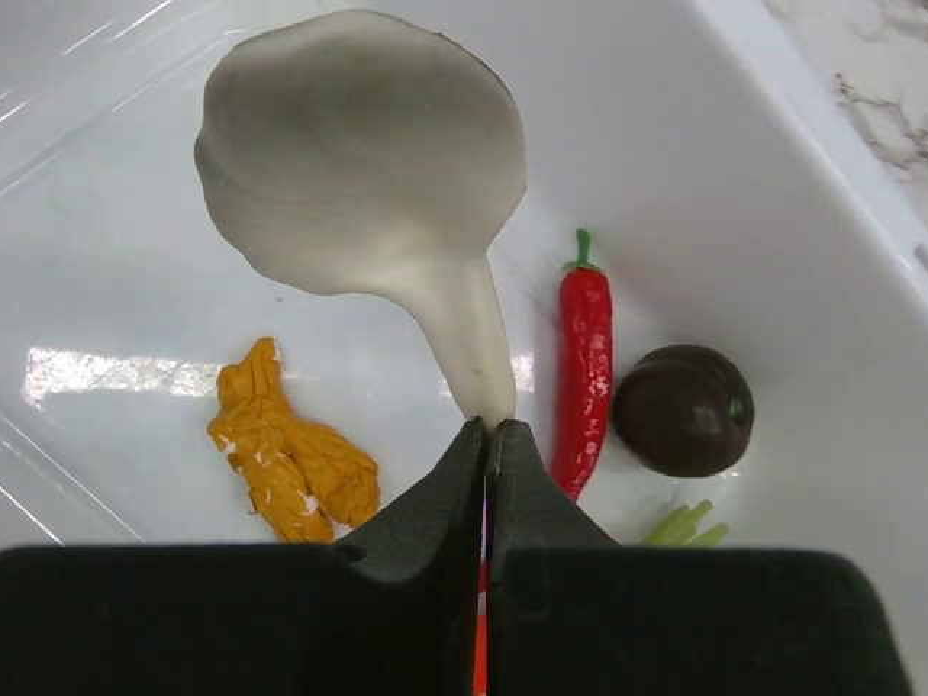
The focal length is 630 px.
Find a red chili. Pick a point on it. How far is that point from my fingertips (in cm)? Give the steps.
Where the fingertips would meet: at (492, 434), depth ≈ 14.9 cm
Red chili: at (583, 395), depth ≈ 29.3 cm
Ahead = object depth - fingertip depth = 29.3 - 14.9 = 14.4 cm
Right of the fingertips ≈ 3.5 cm
Down from the fingertips ≈ 0.0 cm
Total distance = sqrt(ahead^2 + right^2 + down^2) = sqrt(14.4^2 + 3.5^2 + 0.0^2) = 14.8 cm
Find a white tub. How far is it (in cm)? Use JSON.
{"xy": [84, 300], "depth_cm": 24.9}
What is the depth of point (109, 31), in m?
0.253
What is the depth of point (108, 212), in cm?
25.4
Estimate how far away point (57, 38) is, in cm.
24.5
